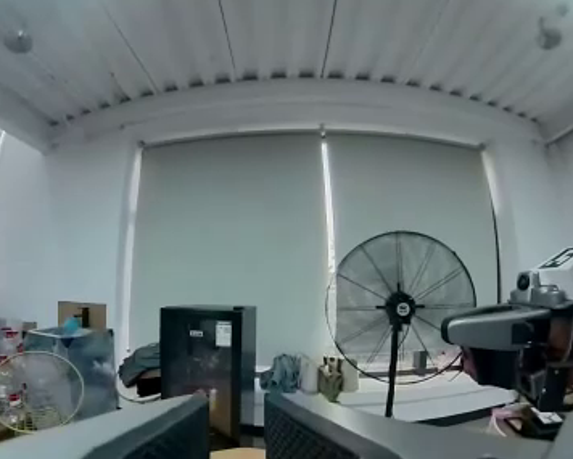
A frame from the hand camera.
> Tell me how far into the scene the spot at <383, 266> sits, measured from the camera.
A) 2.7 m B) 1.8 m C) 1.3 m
C) 1.3 m
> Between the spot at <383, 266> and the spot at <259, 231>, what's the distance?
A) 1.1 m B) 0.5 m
A) 1.1 m
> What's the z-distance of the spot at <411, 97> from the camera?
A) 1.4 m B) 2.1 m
B) 2.1 m
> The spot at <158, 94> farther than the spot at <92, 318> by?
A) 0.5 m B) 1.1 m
A) 0.5 m
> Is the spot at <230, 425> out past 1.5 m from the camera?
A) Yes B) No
B) No
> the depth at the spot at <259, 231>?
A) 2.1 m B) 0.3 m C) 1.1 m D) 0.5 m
A) 2.1 m
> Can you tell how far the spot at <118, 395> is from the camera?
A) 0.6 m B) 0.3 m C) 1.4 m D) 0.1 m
C) 1.4 m
